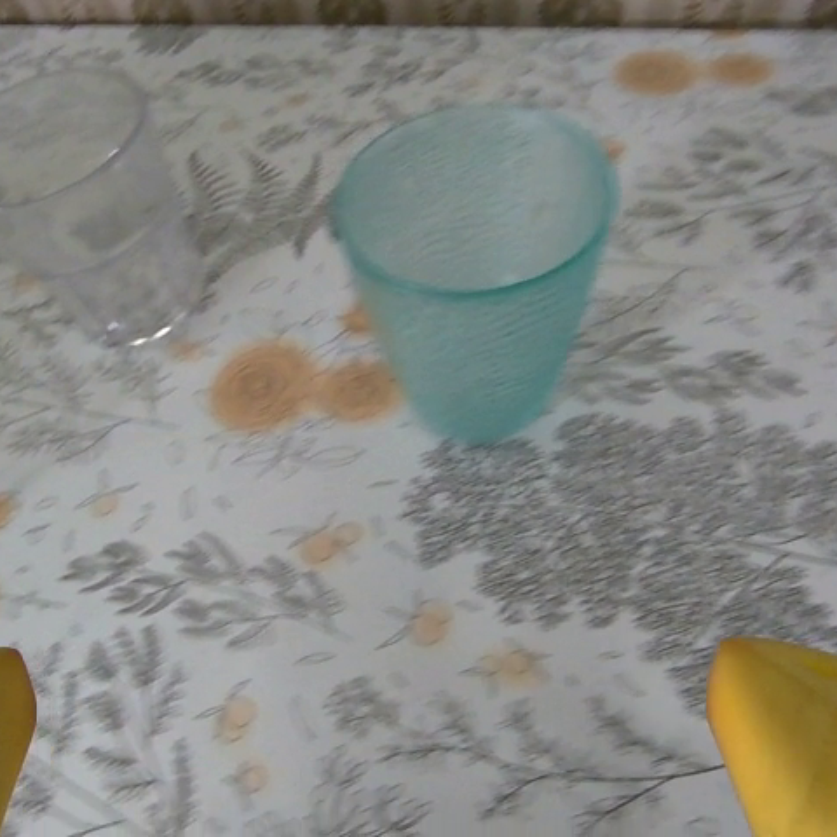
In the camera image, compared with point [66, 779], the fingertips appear higher.
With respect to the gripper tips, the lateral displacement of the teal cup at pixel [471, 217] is 1.5 in right.
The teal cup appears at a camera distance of 9.0 in.
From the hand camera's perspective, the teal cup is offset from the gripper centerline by 1.4 in up.
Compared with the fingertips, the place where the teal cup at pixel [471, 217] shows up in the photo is higher.
